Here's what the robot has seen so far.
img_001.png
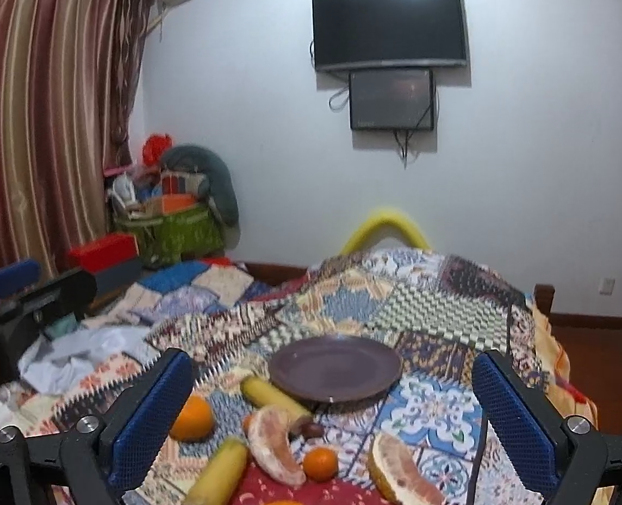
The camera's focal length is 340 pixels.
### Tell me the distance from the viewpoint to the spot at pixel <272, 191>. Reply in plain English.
The distance between the lens and the spot at pixel <272, 191> is 1.85 m.

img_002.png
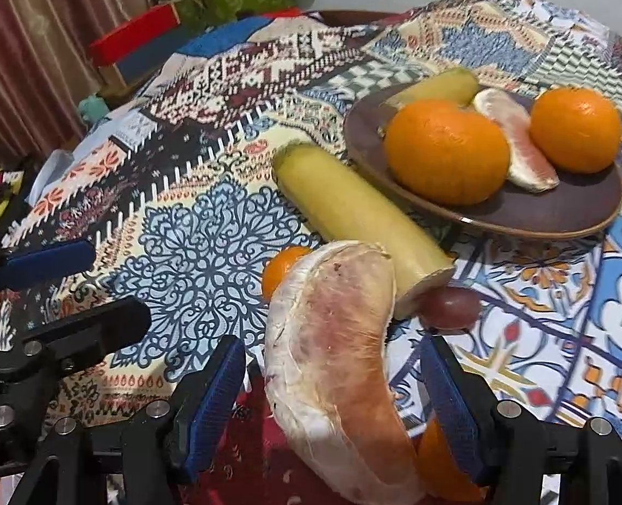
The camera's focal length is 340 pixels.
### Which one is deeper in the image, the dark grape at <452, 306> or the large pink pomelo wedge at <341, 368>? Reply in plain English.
Of the two, the large pink pomelo wedge at <341, 368> and the dark grape at <452, 306>, the farther is the dark grape.

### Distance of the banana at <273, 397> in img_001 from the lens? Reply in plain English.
Measured from the camera, the banana at <273, 397> in img_001 is 0.39 m away.

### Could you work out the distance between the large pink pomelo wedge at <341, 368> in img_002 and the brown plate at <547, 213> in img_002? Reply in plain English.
From the large pink pomelo wedge at <341, 368> in img_002 to the brown plate at <547, 213> in img_002 it is 0.14 m.

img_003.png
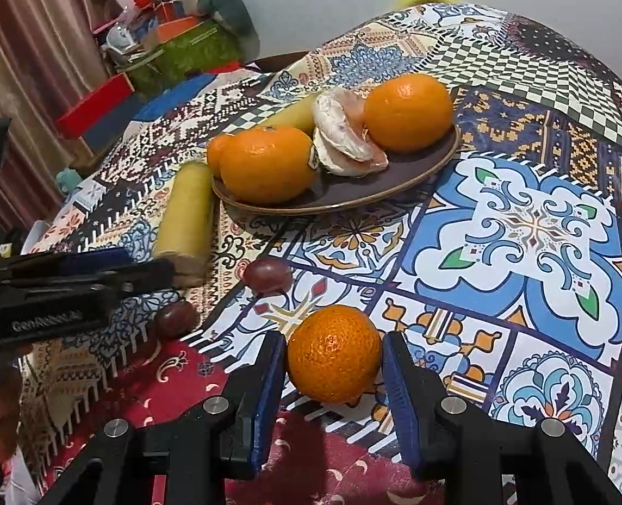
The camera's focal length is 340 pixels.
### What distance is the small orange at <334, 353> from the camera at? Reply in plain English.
Measured from the camera, the small orange at <334, 353> is 0.11 m away.

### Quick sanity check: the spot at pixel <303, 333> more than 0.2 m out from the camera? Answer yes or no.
No.

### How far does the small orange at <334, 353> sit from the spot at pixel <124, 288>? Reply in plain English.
In the real scene, the spot at pixel <124, 288> and the small orange at <334, 353> are separated by 0.12 m, point to point.

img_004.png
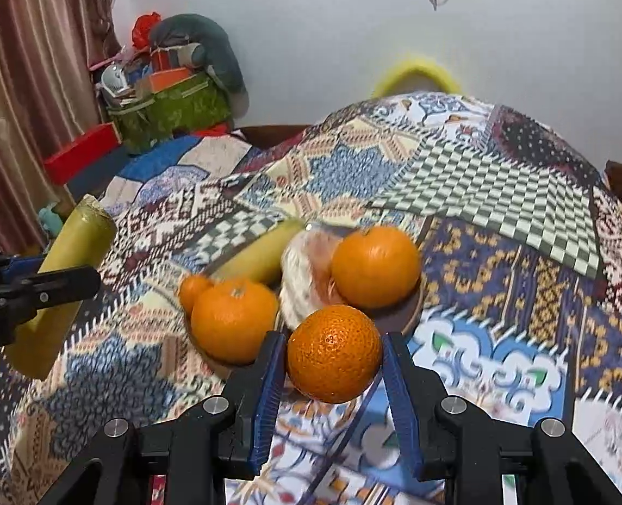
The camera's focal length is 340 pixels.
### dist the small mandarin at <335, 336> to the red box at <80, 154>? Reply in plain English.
The distance from the small mandarin at <335, 336> to the red box at <80, 154> is 1.17 m.

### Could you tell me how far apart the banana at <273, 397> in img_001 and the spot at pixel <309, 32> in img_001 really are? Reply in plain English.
Measured point to point, the banana at <273, 397> in img_001 and the spot at pixel <309, 32> in img_001 are 1.72 m apart.

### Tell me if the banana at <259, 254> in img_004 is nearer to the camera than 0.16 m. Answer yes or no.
No.

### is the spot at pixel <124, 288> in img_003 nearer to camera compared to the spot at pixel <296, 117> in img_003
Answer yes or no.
Yes.

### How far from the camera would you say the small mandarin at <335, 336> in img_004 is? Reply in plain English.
The picture puts the small mandarin at <335, 336> in img_004 at a depth of 0.11 m.

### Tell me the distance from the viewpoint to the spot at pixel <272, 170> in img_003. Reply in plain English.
Relative to the camera, the spot at pixel <272, 170> in img_003 sits at a depth of 0.19 m.

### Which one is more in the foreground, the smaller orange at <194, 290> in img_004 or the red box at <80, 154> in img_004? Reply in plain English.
Depth-wise, of the smaller orange at <194, 290> in img_004 and the red box at <80, 154> in img_004, the nearer is the smaller orange.

